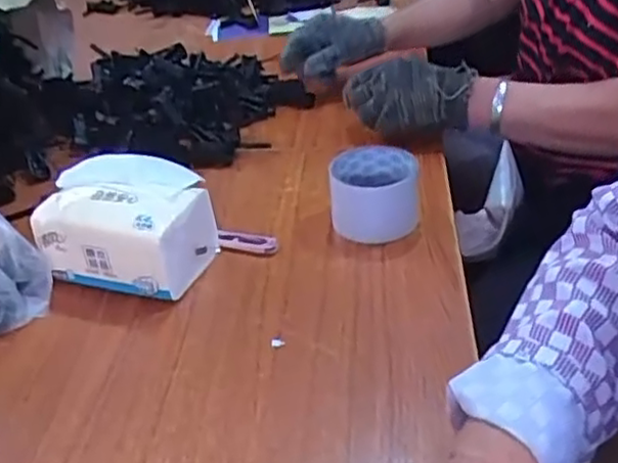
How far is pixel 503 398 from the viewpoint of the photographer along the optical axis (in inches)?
12.64

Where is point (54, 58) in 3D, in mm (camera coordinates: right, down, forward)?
(-387, -264, 1047)

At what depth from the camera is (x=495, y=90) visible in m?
0.756

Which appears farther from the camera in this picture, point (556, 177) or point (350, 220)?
point (556, 177)

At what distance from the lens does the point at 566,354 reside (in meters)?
0.337

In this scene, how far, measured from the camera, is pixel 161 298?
1.904ft

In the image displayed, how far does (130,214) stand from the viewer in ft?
1.856

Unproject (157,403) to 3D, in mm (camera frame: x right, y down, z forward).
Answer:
(-109, 123, 492)

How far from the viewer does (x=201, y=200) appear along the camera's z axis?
59.4cm

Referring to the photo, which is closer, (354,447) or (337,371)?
(354,447)

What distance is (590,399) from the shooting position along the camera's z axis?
1.082 ft

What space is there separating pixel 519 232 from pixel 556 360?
20.21 inches

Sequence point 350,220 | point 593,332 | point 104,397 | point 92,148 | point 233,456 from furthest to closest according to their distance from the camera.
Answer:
point 92,148 → point 350,220 → point 104,397 → point 233,456 → point 593,332

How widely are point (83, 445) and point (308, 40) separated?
0.614 m

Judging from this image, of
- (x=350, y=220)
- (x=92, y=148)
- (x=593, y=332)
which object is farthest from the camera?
(x=92, y=148)

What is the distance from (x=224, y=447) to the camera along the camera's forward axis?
0.455 meters

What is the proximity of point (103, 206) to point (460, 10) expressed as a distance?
0.633 m

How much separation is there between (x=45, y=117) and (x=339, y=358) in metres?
0.525

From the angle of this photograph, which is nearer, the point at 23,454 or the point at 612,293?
the point at 612,293

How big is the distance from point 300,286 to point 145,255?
0.133 metres

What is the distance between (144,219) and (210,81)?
38.7 centimetres

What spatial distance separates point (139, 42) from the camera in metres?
1.366

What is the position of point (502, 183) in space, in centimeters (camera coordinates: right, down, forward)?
(24.2, -6.0, 84.6)
